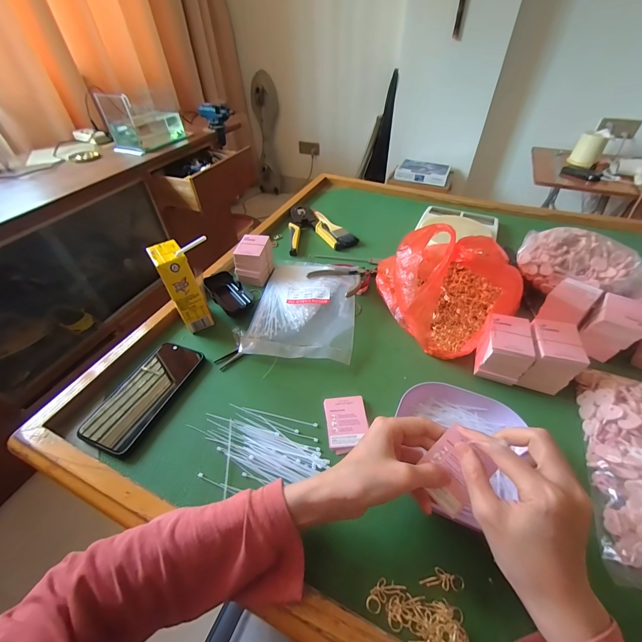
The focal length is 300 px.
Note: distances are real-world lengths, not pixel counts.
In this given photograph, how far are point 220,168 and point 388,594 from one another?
134.1 cm

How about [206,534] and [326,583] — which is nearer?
[206,534]

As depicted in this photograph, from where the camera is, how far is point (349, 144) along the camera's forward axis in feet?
6.687

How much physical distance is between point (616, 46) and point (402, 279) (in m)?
1.966

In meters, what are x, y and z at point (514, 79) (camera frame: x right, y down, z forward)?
(0.939, -1.172, 1.477)

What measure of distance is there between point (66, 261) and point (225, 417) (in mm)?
1116

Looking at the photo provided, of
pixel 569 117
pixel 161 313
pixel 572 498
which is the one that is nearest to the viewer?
pixel 572 498

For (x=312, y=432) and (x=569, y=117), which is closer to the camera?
(x=312, y=432)

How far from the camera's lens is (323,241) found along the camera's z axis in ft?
2.163

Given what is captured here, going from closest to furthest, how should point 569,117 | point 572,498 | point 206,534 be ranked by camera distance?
point 572,498, point 206,534, point 569,117

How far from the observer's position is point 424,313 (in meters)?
0.399

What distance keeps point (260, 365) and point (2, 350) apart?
952 millimetres

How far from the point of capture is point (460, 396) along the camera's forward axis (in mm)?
382

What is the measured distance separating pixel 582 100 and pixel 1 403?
2.740 metres

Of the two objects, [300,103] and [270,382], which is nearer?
[270,382]

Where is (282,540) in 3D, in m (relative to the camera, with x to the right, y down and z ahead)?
(-0.030, 0.175, 0.243)

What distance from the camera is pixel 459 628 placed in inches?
9.59

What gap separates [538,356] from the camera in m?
0.365

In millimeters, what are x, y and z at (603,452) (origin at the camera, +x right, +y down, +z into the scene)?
(296, 138, 319)

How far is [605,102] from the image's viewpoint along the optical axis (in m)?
1.507

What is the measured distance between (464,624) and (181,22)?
2.339 meters

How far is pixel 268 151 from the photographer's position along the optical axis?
2.194m

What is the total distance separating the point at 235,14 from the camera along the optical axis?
1.731 meters
